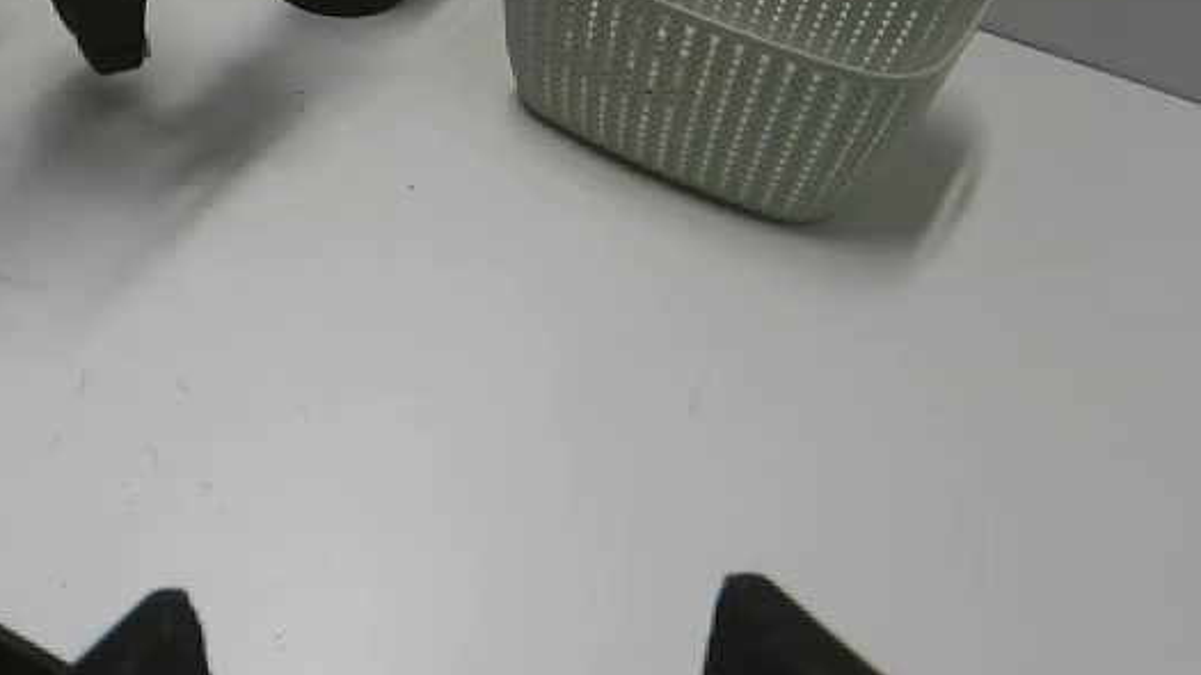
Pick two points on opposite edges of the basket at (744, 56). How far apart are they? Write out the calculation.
Physical size ≈ 19.4 cm
Edges: (513, 76), (945, 76)
Apparent size = 945 - 513 = 432 px
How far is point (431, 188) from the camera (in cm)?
51.8
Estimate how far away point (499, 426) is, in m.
0.432
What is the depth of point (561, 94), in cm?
52.9
